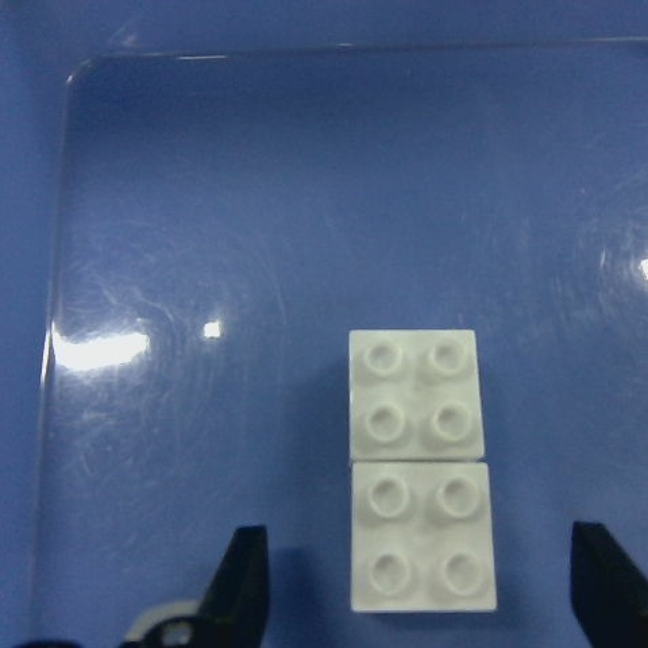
### Is 0.04 m more than the distance from the fingertips to the block seen at (420,513)? Yes or no?
yes

### Approach-axis distance from fingertips to the large shallow blue plastic tray seen at (189,189), please. Measure in m.
0.042 m

### How much do the fingers need to go left or right to get in line with the large shallow blue plastic tray seen at (189,189), in m?
left by 0.068 m

